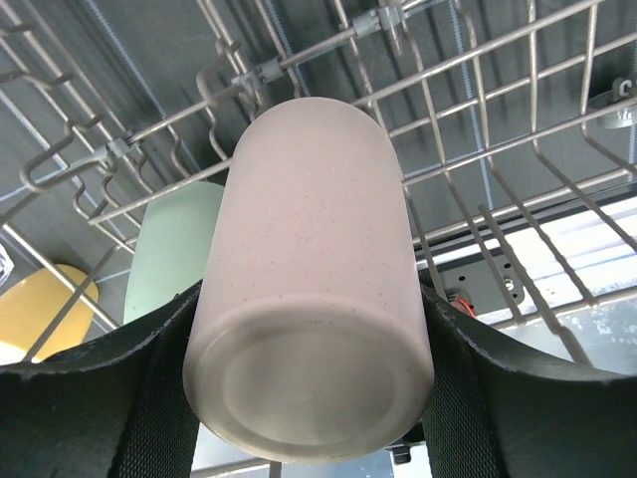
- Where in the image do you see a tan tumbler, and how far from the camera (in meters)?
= (314, 249), 0.10 metres
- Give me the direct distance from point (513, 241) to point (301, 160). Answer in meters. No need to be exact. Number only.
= 0.28
